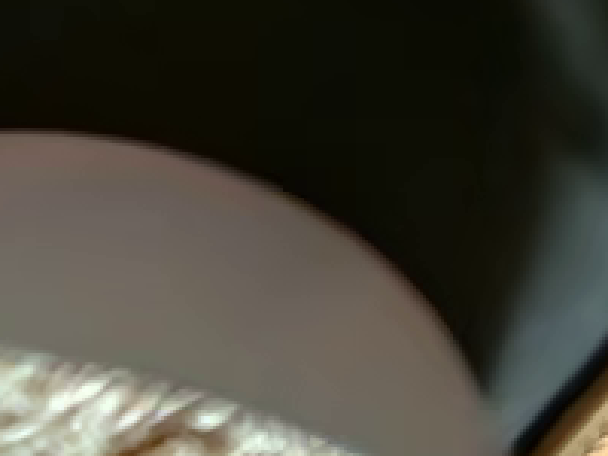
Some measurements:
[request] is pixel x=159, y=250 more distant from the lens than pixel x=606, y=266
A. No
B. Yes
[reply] A.
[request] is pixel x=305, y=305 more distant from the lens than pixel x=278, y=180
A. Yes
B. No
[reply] B.
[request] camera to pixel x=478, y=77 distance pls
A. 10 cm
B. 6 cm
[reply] A.
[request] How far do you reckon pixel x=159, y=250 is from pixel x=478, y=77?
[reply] 4 cm
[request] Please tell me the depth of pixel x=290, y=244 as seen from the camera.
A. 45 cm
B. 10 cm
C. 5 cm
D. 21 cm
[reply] B.
